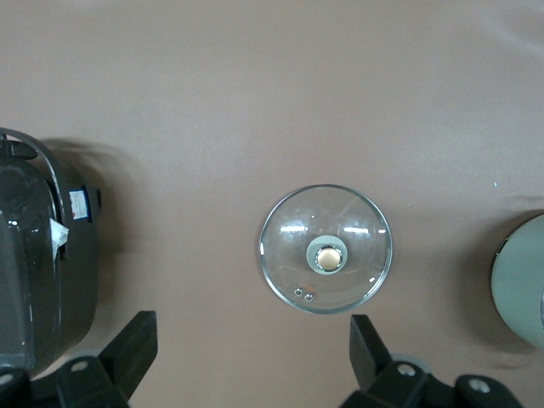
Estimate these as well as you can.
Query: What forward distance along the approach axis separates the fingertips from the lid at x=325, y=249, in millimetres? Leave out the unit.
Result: 378
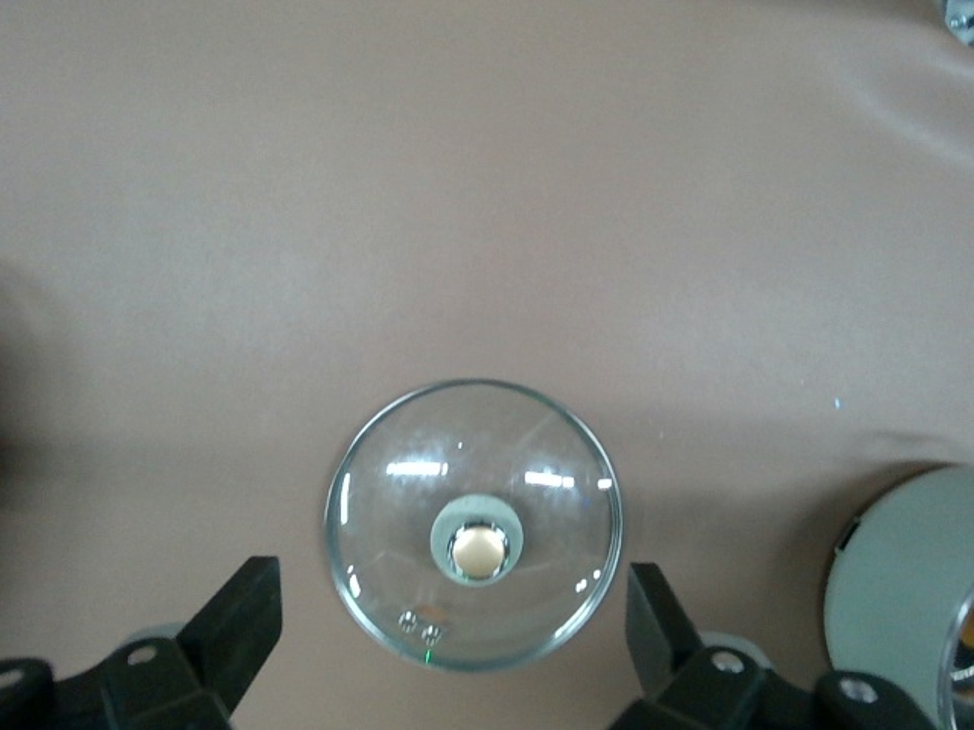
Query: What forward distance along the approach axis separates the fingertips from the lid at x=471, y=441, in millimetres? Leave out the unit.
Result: 314
